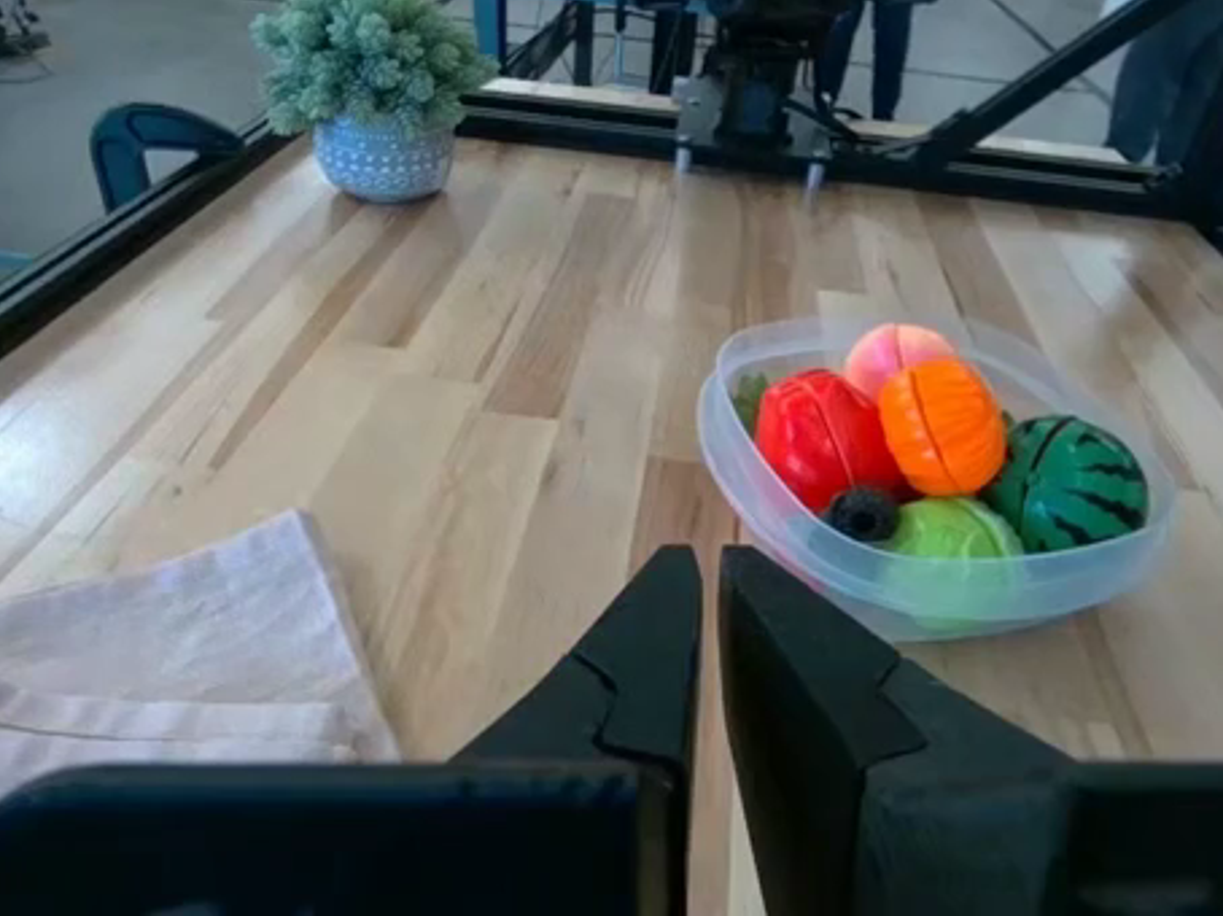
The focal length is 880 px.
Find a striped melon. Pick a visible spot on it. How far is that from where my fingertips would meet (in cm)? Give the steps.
Where the fingertips would meet: pixel (724, 595), depth ~ 11.0 cm
Striped melon: pixel (1070, 494), depth ~ 31.0 cm
Ahead = object depth - fingertip depth = 31.0 - 11.0 = 20.0 cm
Right of the fingertips ~ 14.3 cm
Down from the fingertips ~ -0.1 cm
Total distance = sqrt(ahead**2 + right**2 + down**2) = sqrt(20.0**2 + 14.3**2 + (-0.1)**2) = 24.6 cm
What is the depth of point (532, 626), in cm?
31.7
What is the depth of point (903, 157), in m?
0.717
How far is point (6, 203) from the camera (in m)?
2.389
